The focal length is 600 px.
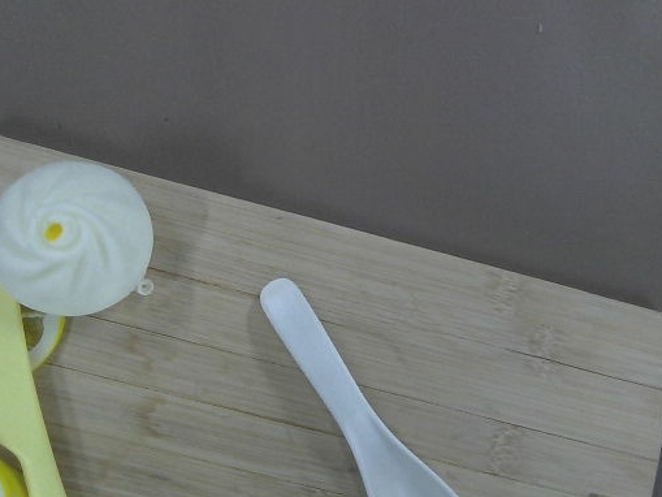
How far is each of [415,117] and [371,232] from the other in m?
0.059

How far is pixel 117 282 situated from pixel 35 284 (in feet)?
0.090

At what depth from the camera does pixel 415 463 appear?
0.824ft

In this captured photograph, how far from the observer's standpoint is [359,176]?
280mm

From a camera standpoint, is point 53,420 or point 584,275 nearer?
point 53,420

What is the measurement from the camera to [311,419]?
0.847 feet

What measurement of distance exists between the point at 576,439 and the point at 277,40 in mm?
226

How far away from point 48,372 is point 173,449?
2.35 inches

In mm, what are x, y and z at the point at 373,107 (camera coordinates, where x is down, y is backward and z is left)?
(-67, -284, -20)

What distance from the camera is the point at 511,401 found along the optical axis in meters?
0.263

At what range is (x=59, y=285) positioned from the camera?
0.223 metres

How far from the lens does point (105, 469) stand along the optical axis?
25.2 cm

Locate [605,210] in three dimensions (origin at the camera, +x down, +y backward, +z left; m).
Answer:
(-0.018, -0.285, -0.132)

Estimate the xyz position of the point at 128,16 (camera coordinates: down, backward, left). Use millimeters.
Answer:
(-108, -281, 94)

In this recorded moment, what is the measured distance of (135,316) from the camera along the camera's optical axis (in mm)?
257

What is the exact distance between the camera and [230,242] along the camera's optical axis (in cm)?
26.2

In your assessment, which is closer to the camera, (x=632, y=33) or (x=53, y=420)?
(x=53, y=420)

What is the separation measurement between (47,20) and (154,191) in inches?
3.88

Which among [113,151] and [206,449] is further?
[113,151]

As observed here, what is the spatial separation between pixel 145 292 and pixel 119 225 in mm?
35

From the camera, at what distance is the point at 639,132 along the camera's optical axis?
289mm
